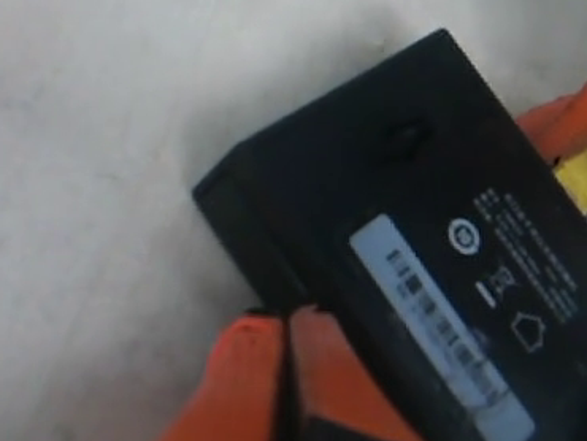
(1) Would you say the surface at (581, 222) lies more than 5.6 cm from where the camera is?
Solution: yes
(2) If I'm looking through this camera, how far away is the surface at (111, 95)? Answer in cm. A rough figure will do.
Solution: 13 cm
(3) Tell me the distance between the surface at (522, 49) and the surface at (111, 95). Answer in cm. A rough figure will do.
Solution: 10 cm
